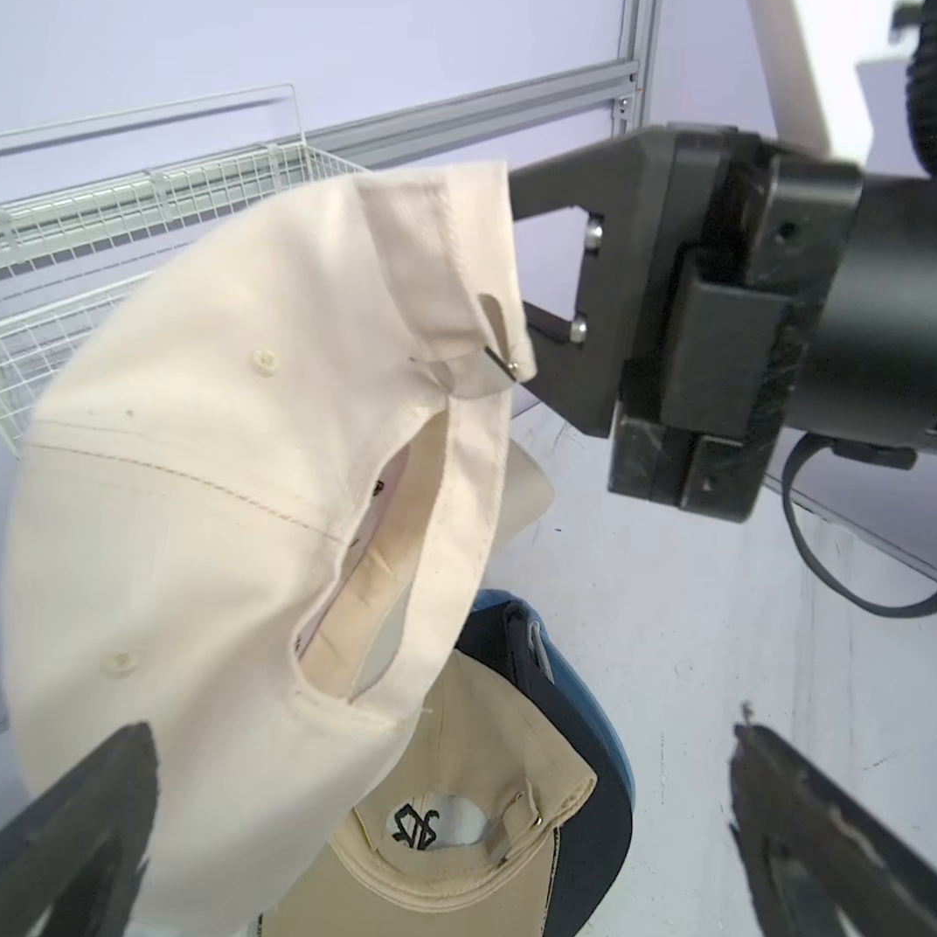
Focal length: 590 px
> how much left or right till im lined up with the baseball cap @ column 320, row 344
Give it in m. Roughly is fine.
0.03 to the left
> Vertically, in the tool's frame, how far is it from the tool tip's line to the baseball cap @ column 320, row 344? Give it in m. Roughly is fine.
0.04 up
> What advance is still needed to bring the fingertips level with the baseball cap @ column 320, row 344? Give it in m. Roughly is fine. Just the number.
0.09
